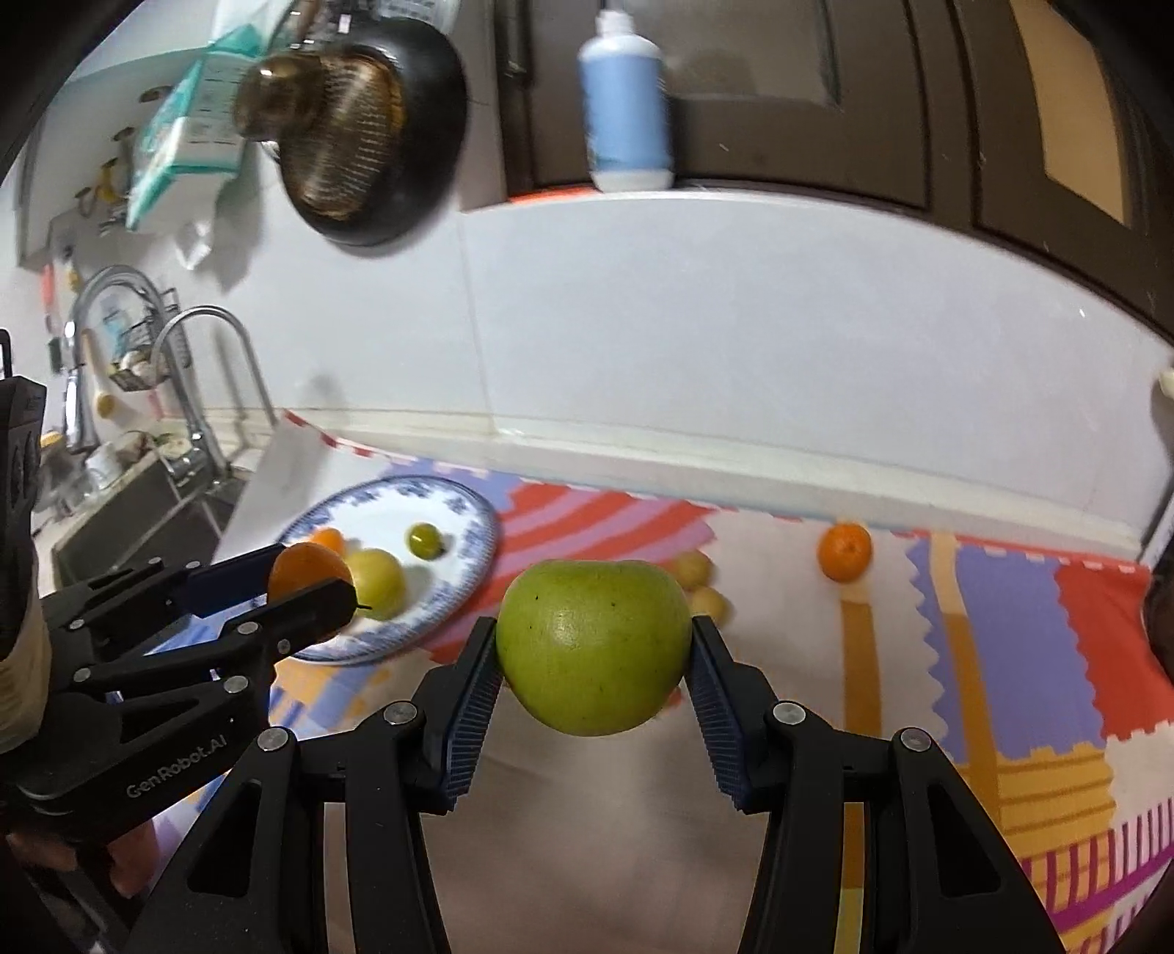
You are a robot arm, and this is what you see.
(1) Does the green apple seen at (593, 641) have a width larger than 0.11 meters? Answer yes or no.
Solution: No.
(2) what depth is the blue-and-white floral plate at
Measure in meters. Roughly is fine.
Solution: About 0.39 meters.
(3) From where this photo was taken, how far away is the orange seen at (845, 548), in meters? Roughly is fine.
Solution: Maybe 0.28 meters.
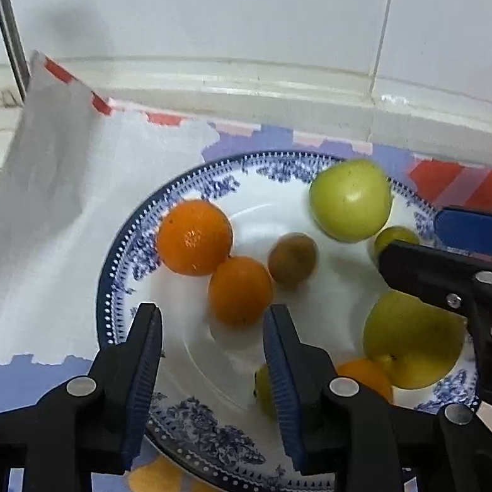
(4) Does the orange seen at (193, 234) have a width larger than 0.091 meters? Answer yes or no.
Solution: No.
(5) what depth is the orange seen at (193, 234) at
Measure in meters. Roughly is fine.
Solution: About 0.19 meters.
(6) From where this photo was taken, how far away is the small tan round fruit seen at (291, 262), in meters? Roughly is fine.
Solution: Maybe 0.20 meters.
